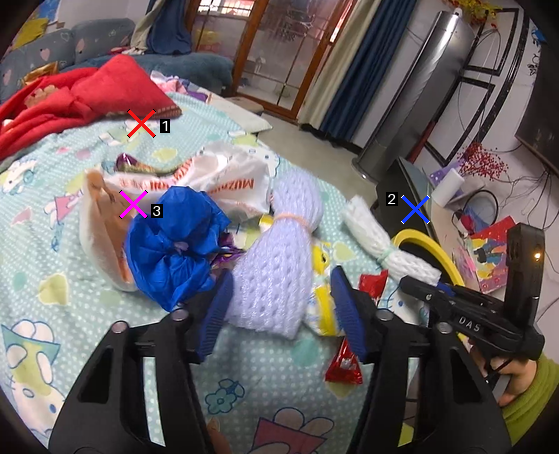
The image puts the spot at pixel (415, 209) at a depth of 81.1 centimetres.
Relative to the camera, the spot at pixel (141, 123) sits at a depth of 26.7 centimetres.
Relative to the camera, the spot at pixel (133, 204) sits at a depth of 10.4 centimetres.
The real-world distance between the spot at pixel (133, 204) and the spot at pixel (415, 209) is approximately 98.5 centimetres.
